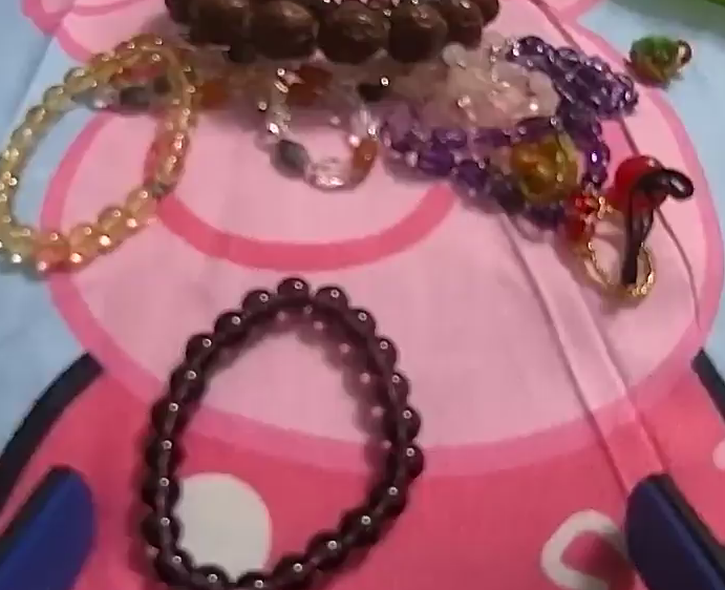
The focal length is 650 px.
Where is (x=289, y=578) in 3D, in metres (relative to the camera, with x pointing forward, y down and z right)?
(0.101, 0.047, -0.012)

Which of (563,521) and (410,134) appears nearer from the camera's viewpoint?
(563,521)

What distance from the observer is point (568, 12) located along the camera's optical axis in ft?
0.674

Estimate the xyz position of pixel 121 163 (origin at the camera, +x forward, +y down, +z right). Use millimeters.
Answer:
(151, -33, -60)

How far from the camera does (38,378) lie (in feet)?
0.388

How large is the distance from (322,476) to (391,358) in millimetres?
26

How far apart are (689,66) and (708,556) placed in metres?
0.178

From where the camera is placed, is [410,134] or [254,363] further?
[410,134]

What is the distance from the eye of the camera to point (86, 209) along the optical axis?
142 mm

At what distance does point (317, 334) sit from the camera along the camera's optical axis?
0.130m

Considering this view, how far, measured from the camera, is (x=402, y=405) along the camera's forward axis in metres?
0.119

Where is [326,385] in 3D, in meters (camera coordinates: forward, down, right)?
(0.124, 0.017, -0.007)

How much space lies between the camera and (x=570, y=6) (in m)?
0.208

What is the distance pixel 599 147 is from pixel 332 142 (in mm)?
72

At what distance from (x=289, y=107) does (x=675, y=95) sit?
123mm

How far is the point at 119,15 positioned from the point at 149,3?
1.1 cm

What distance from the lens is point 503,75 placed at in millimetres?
174

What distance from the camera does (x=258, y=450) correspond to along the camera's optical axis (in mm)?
116

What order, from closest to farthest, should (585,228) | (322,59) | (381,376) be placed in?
(381,376) < (585,228) < (322,59)

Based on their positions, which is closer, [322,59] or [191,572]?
[191,572]

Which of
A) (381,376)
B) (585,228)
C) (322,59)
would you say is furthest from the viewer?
(322,59)

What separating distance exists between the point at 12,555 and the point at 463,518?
0.077m

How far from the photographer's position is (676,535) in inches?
3.54
